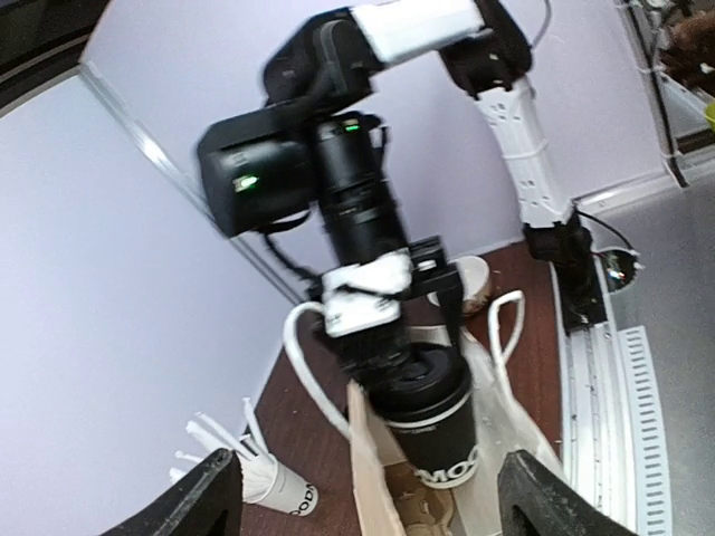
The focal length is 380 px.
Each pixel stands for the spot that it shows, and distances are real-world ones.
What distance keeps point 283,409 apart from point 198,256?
442 millimetres

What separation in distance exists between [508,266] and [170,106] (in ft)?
2.784

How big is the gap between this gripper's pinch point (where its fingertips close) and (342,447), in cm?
57.6

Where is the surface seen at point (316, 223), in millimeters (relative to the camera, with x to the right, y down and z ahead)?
(-123, -135, 902)

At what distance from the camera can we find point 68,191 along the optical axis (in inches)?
25.74

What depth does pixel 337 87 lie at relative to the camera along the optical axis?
0.708ft

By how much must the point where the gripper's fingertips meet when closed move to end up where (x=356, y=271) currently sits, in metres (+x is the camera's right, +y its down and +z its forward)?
(-0.007, -0.057, 0.123)

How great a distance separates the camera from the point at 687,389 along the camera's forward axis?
0.321 metres

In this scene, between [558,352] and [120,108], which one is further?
[120,108]

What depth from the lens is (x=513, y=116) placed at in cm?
38.9

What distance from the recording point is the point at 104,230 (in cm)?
71.2

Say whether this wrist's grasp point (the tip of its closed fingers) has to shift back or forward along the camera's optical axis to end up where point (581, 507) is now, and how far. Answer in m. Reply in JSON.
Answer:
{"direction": "back", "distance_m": 0.034}

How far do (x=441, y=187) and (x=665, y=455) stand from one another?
2.042 ft

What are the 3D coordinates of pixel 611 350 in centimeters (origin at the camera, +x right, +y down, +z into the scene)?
(33.1, 9.6, 43.1)

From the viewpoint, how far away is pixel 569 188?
2.160ft

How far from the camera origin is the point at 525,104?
0.381m

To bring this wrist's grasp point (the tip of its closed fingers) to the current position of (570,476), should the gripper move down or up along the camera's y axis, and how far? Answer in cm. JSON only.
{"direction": "down", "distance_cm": 17.9}

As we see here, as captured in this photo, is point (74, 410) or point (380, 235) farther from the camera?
point (74, 410)

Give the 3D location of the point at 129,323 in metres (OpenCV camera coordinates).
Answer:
(-0.524, 0.097, 0.710)

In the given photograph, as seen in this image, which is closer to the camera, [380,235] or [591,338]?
[380,235]

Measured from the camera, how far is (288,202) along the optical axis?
8.82 inches

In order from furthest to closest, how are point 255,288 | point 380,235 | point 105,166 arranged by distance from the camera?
point 255,288 > point 105,166 > point 380,235

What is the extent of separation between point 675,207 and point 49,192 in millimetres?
1248

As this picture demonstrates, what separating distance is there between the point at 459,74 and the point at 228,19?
20.36 inches

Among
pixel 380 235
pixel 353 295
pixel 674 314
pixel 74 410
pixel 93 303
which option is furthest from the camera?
pixel 93 303

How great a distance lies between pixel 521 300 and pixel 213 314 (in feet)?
2.339

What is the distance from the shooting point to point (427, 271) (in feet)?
0.817
